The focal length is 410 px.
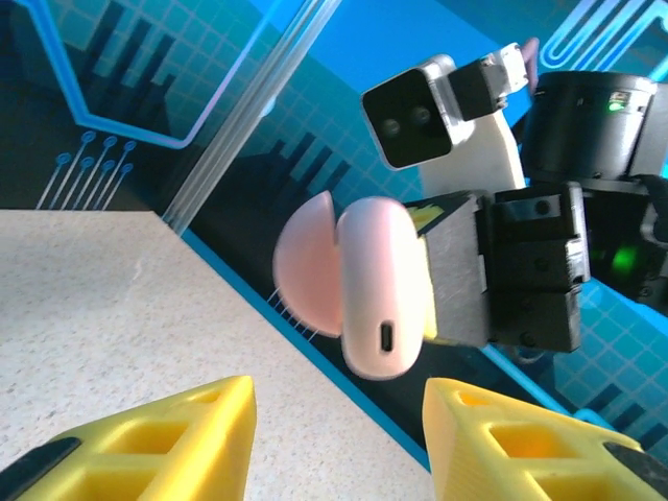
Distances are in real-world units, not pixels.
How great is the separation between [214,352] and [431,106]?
0.478 metres

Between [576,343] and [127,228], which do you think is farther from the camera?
[127,228]

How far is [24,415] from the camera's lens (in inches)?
13.15

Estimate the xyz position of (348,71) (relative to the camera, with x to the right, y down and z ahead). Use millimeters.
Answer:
(25, -316, 717)

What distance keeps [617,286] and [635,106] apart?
101 millimetres

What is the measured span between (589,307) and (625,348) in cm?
8.2

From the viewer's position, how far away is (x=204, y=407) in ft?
0.248

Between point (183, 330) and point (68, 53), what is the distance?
1.173ft

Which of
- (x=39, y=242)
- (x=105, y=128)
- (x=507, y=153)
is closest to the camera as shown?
(x=507, y=153)

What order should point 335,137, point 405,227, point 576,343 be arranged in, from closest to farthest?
point 405,227
point 576,343
point 335,137

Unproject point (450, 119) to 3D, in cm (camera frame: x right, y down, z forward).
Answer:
(5.1, -5.7, 17.7)

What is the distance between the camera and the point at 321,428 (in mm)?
576

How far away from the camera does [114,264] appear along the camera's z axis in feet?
1.867

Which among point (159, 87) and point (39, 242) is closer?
point (39, 242)

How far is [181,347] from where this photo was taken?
524 mm

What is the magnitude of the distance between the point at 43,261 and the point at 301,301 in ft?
1.652

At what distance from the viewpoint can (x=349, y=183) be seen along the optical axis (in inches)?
28.83

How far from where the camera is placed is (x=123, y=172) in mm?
642

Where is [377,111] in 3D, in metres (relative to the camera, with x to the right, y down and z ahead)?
(0.020, -0.064, 0.188)

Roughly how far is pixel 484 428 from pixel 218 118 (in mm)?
761

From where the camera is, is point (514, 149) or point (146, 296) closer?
point (514, 149)

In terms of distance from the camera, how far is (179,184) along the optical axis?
2.563 feet

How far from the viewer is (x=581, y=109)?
0.676 ft
